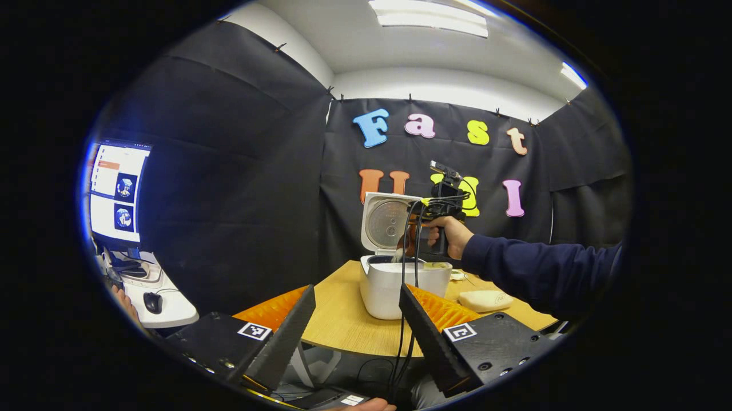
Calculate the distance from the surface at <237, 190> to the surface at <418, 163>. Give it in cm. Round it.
It's about 106 centimetres.

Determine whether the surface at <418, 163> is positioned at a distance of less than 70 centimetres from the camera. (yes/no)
no

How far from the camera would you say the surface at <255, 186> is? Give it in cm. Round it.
About 74 centimetres from the camera.

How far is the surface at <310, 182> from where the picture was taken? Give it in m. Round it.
The surface at <310, 182> sits about 1.09 metres away.

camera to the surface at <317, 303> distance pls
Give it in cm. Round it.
48 centimetres, roughly.

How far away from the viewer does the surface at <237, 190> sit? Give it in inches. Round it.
26 inches or so.

